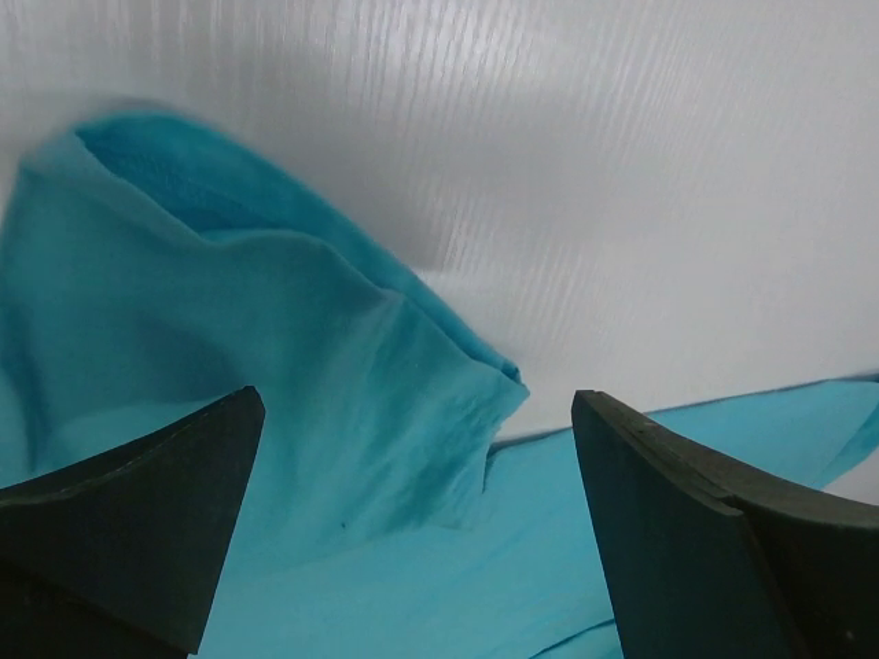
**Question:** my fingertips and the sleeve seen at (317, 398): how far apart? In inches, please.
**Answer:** The gap is 1.5 inches.

